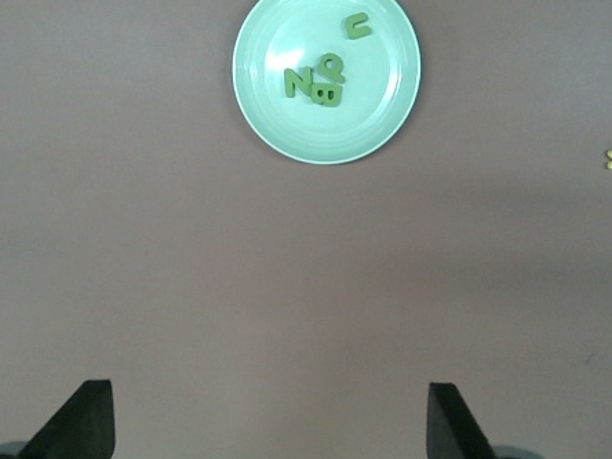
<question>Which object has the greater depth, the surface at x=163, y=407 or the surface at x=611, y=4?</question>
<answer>The surface at x=163, y=407, it's more distant.</answer>
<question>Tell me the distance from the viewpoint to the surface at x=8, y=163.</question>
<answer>Estimated at 63.0 cm.</answer>
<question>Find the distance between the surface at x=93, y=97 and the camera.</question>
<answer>Depth: 60.7 cm.</answer>
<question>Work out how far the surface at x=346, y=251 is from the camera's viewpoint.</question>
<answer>About 63.1 cm.</answer>
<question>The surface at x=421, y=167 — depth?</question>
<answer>It's about 60.3 cm away.</answer>
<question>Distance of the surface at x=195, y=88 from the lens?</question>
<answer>About 59.8 cm.</answer>
